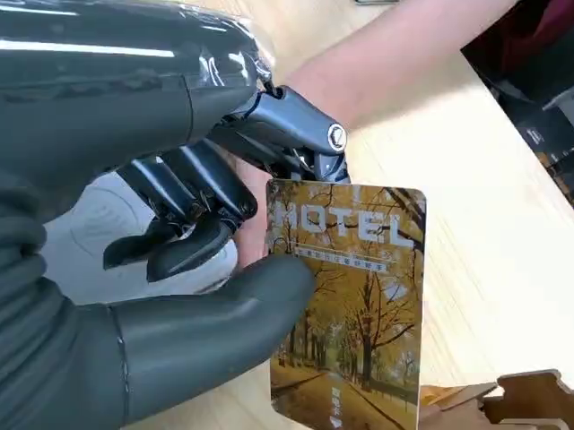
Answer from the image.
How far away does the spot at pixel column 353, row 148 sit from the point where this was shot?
The distance from the camera to the spot at pixel column 353, row 148 comes out to 32.0 centimetres.
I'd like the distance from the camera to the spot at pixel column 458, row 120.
Relative to the camera, the spot at pixel column 458, row 120 sits at a depth of 41.2 centimetres.
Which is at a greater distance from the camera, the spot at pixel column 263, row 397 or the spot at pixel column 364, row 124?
From the camera's viewpoint, the farther of the spot at pixel column 263, row 397 and the spot at pixel column 364, row 124 is the spot at pixel column 364, row 124.
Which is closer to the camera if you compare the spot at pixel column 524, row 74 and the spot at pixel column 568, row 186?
Of the spot at pixel column 524, row 74 and the spot at pixel column 568, row 186, the shallower in depth is the spot at pixel column 524, row 74.
